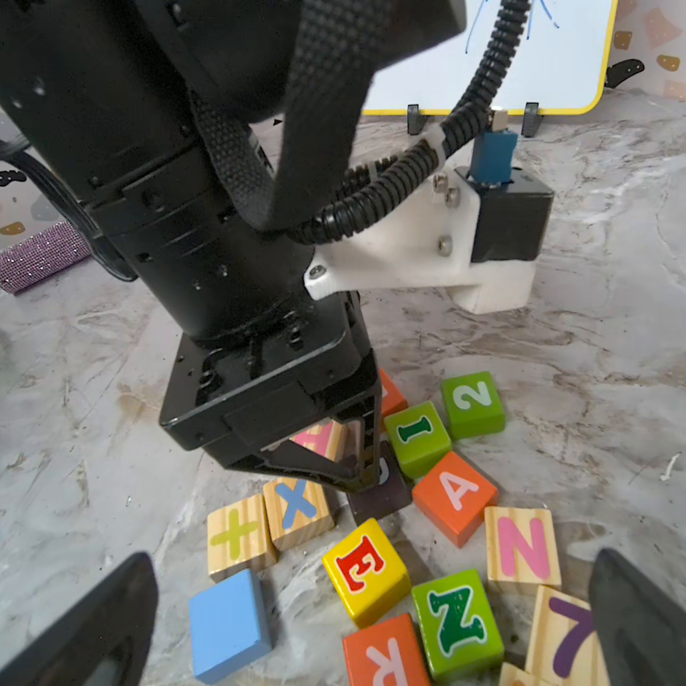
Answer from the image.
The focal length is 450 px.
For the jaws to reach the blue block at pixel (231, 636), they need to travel 6 cm left, 11 cm down and 5 cm forward.
